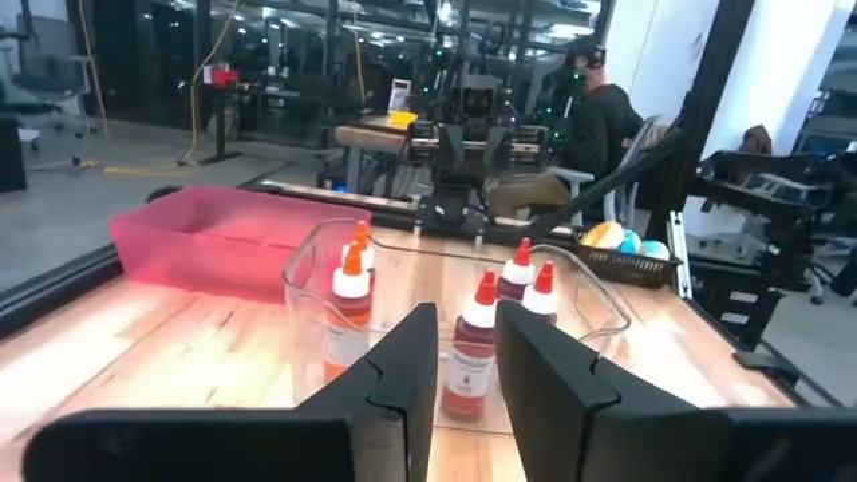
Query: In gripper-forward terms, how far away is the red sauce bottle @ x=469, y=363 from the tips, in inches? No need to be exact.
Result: 7 inches
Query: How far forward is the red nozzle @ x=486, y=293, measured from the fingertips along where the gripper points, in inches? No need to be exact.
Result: 7 inches
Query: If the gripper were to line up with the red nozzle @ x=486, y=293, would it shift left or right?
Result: right
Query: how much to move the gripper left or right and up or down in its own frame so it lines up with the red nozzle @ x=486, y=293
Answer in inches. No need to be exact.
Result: 1 inch right, 3 inches down
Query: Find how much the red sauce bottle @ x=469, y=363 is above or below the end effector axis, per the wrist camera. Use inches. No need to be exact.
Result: 5 inches down
